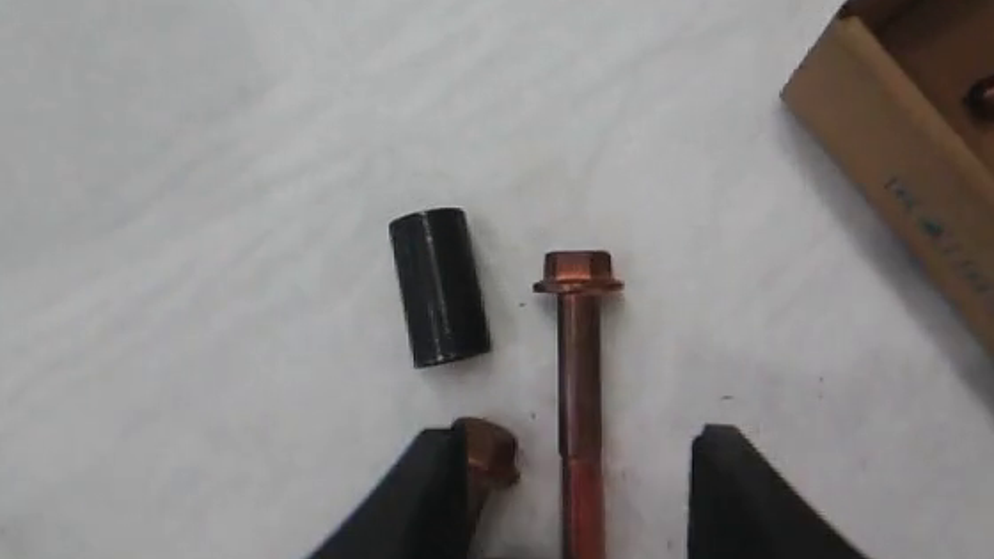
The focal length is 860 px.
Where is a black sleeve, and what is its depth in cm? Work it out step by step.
Position in the image: (437, 286)
Endpoints: (425, 212), (454, 360)
Size in pixels = √((454 − 425)² + (360 − 212)²) = 151 px
True size ≈ 3.4 cm
Distance from the camera = focal length × true size ÷ size in pixels = 860 × 3.4 ÷ 151 = 19.4 cm
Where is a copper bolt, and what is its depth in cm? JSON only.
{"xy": [575, 410], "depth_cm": 19.3}
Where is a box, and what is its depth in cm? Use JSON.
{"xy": [941, 224], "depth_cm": 17.1}
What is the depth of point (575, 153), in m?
0.209
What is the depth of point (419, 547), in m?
0.082
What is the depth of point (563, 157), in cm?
20.9
